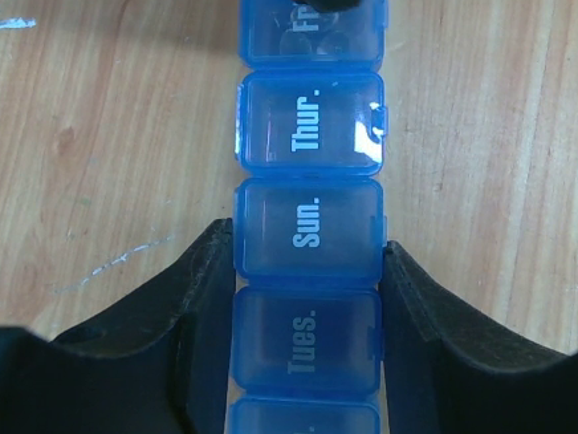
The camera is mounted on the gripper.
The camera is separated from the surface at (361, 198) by 132 mm.
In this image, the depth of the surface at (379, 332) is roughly 131 mm.
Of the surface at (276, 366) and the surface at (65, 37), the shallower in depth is the surface at (276, 366).
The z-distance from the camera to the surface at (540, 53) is 148 mm.
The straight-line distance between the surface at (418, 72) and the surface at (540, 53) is 37 mm.
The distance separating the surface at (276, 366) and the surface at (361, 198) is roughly 48 mm.
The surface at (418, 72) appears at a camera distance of 154 mm.
